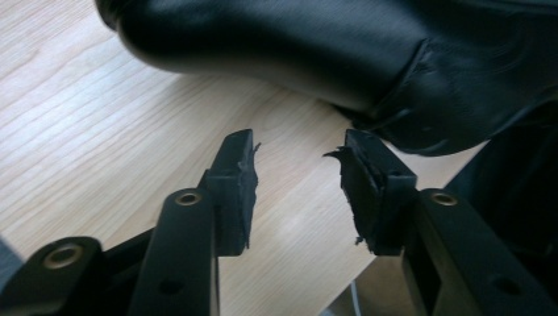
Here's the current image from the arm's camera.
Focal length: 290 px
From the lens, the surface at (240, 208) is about 83 millimeters away.
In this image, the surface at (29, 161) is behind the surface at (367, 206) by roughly 89 millimeters.
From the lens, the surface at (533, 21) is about 148 millimeters away.
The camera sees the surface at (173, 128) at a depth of 193 millimeters.
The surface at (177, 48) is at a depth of 121 millimeters.
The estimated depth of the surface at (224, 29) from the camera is 119 millimeters.
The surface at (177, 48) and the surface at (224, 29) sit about 22 millimeters from each other.
